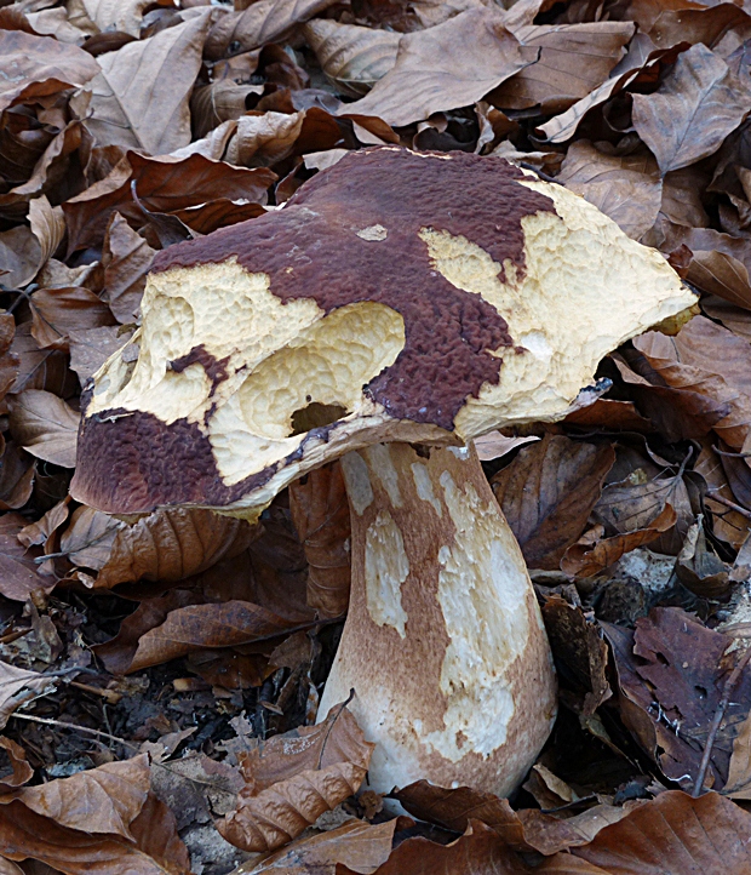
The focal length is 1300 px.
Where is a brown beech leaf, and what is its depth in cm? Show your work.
Position in the image: (505, 817)
Edge pixels: (396, 798), (614, 822)
Apparent size = √((614 - 396)² + (822 - 798)²) = 219 px
True size ≈ 5.9 cm
Depth = focal length × true size / apparent size = 1300 × 5.9 / 219 = 35.0 cm
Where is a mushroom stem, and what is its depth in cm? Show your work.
Position in the image: (440, 625)
Edge pixels: (408, 444), (466, 783)
Apparent size = √((466 - 408)² + (783 - 444)²) = 344 px
True size ≈ 9.5 cm
Depth = focal length × true size / apparent size = 1300 × 9.5 / 344 = 35.9 cm
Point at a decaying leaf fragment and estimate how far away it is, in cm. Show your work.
Position in the image: (297, 781)
Edge pixels: (229, 841), (359, 727)
Apparent size = √((359 - 229)² + (841 - 727)²) = 173 px
True size ≈ 4.6 cm
Depth = focal length × true size / apparent size = 1300 × 4.6 / 173 = 34.6 cm
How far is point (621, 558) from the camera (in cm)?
43.3
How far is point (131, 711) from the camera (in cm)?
41.8
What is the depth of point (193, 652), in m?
0.428
